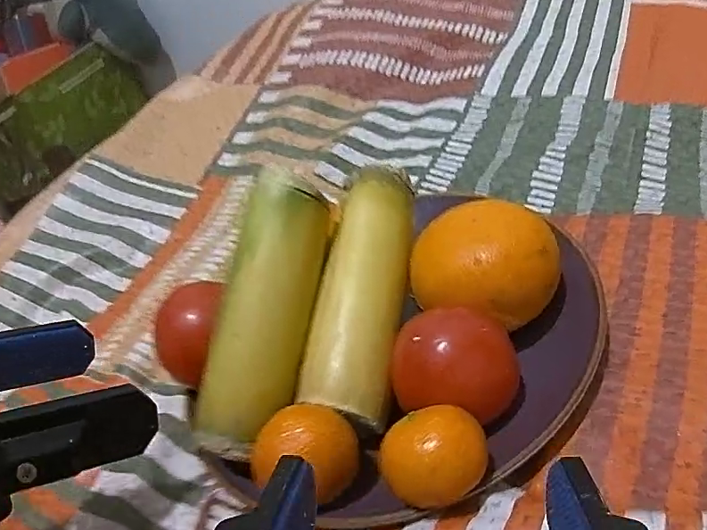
Would a left-to-right scan of this photo reach the corn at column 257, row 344 before the red tomato at column 455, row 356?
[a] yes
[b] no
a
If this photo were cropped to just its left half, would most of the plate at column 564, row 344 survive the crop?
[a] no
[b] yes
a
Put a dot at the midpoint of the corn and the red tomato at column 455, row 356: is the corn to the dot's left or right?
[a] left
[b] right
a
